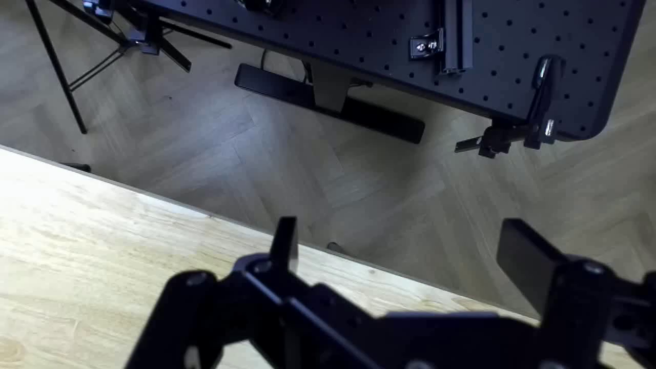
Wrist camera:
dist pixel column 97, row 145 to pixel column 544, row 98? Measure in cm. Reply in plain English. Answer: Straight line: 124.5 centimetres.
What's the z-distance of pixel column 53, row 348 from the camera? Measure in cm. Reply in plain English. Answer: 50.7 centimetres from the camera.
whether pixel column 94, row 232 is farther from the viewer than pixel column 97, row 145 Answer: no
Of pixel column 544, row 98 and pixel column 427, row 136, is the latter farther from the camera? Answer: yes
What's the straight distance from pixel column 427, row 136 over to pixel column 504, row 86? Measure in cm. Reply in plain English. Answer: I get 76.6 centimetres.
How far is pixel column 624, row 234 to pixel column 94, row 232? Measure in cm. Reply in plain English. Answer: They're about 146.3 centimetres apart.
